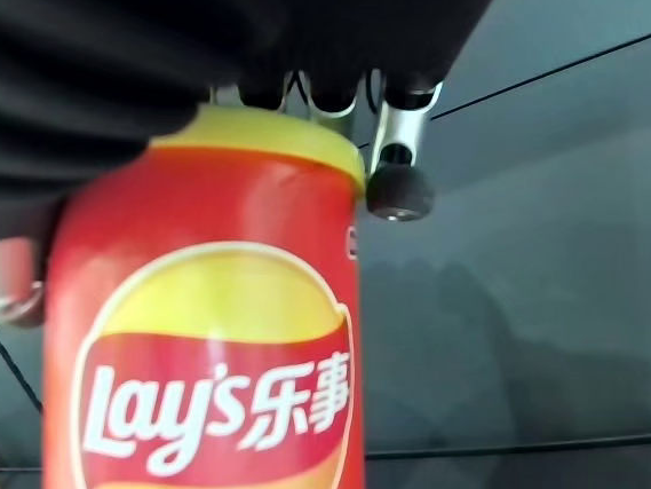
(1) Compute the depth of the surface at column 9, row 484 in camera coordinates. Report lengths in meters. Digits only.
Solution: 0.360
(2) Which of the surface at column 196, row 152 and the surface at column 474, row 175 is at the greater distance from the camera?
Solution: surface at column 474, row 175
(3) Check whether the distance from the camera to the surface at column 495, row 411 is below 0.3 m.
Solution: Yes
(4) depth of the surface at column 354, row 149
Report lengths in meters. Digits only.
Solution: 0.080
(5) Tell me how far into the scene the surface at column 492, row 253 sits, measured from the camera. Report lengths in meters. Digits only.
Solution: 0.198
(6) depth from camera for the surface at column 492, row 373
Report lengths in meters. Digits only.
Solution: 0.224
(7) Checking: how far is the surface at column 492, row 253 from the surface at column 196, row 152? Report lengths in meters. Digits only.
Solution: 0.177
